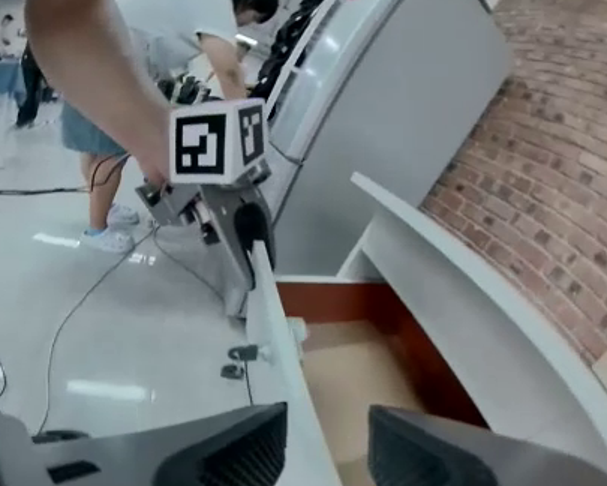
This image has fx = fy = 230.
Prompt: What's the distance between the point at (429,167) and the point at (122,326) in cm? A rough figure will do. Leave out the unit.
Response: 124

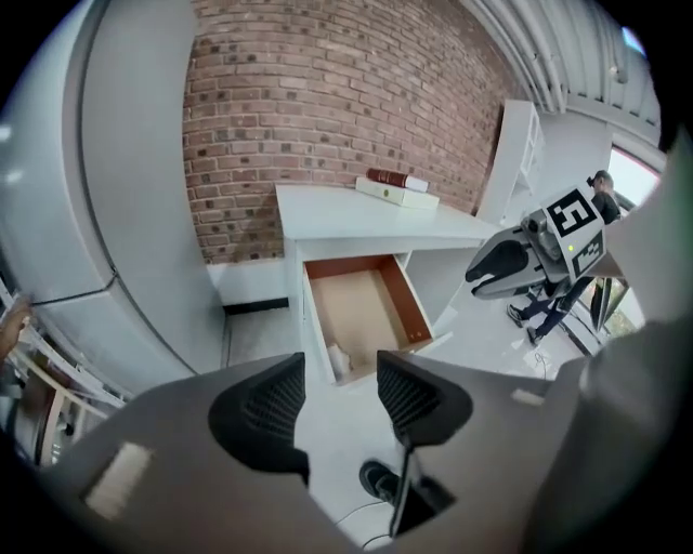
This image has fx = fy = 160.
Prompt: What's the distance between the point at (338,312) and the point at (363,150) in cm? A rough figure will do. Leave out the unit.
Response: 79

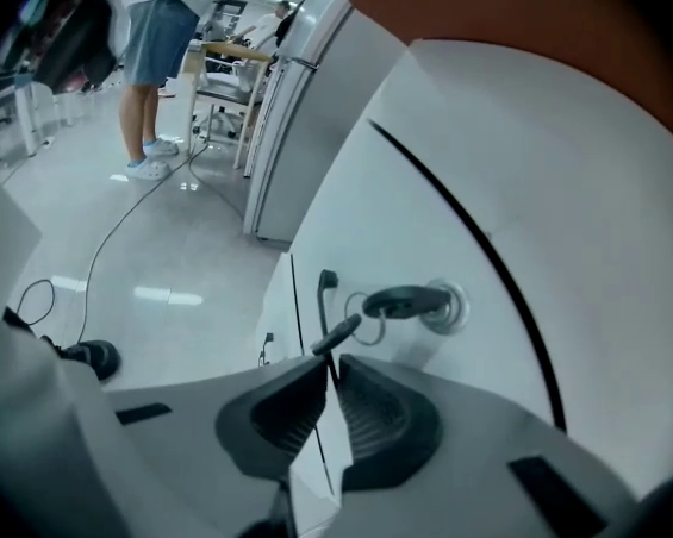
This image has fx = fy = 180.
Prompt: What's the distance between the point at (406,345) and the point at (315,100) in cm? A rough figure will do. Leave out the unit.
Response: 57

